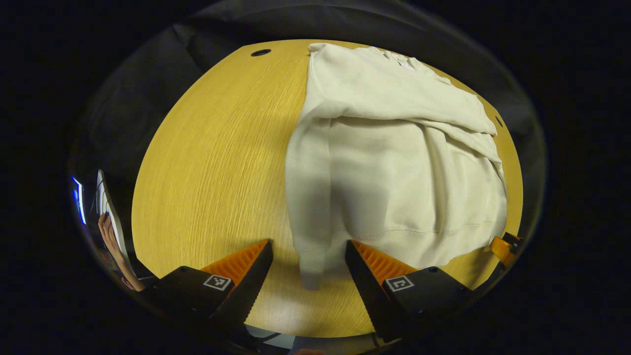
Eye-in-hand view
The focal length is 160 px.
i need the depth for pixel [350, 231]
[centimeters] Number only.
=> 13.7
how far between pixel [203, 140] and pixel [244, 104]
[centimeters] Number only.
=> 7.2
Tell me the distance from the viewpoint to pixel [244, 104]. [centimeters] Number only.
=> 16.0
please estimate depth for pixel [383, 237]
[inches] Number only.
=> 5.2
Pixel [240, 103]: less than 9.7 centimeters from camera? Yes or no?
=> no
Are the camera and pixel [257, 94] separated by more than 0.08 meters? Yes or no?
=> yes
